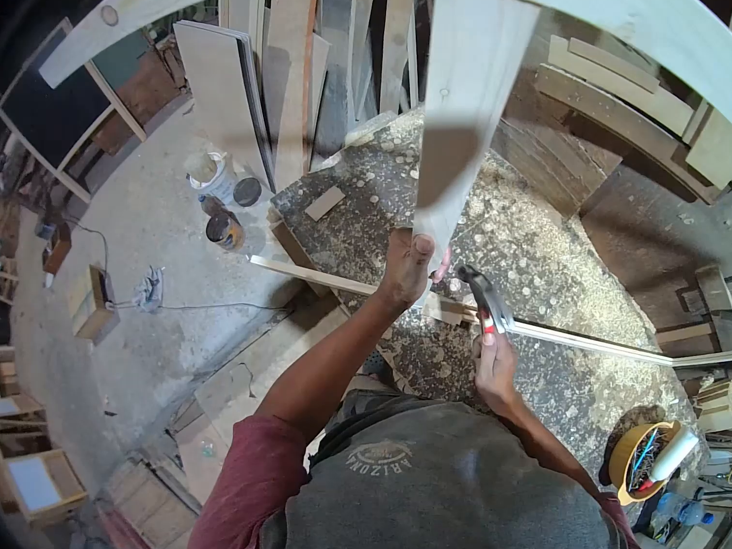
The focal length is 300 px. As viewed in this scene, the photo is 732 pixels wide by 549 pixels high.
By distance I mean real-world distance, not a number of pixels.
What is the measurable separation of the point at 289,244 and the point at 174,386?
33.19 inches

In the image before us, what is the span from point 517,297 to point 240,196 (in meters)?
1.20

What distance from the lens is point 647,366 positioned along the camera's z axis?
51.1 centimetres

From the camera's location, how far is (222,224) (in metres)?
1.16

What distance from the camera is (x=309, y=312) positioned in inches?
54.29

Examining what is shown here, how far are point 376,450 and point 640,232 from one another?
1.01 meters

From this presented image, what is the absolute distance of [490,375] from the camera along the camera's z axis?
1.223 feet

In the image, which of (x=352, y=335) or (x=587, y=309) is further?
(x=587, y=309)

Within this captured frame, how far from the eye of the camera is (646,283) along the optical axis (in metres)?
0.73

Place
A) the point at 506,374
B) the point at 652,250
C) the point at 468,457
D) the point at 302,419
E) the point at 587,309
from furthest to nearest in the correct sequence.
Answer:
1. the point at 652,250
2. the point at 587,309
3. the point at 506,374
4. the point at 302,419
5. the point at 468,457

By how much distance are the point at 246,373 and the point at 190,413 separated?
45.2 centimetres

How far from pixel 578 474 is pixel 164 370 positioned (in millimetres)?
1457

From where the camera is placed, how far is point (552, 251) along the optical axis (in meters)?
0.64

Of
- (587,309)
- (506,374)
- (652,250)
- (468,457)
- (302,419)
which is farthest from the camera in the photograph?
(652,250)

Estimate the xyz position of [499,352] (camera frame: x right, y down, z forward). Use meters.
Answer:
(0.178, 0.105, 0.367)

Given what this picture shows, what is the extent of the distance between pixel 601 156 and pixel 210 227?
142.1cm

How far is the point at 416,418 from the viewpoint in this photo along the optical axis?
0.33m

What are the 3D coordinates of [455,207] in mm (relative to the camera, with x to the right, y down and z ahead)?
(62, -48, 202)

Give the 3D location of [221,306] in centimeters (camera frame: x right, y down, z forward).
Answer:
(-61.7, 13.3, 117.9)

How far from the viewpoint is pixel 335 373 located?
32.7 centimetres

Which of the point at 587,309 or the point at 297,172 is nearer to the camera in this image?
the point at 587,309

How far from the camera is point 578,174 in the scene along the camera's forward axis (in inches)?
30.08

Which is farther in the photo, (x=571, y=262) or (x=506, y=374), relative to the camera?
(x=571, y=262)
